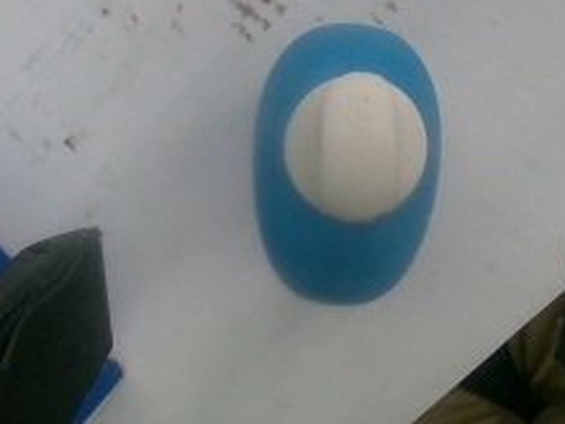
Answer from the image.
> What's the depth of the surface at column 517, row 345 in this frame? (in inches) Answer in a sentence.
The surface at column 517, row 345 sits 20.4in from the camera.
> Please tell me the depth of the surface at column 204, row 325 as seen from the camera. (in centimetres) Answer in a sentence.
The surface at column 204, row 325 has a depth from the camera of 32.9cm.
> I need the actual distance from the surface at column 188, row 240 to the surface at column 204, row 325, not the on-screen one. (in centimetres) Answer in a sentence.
The distance from the surface at column 188, row 240 to the surface at column 204, row 325 is 5.1cm.
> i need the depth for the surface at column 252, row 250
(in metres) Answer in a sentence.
From the viewpoint of this photo, the surface at column 252, row 250 is 0.323m away.
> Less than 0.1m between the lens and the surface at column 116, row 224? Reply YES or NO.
NO
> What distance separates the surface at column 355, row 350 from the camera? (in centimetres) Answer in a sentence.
The distance between the lens and the surface at column 355, row 350 is 32.8cm.
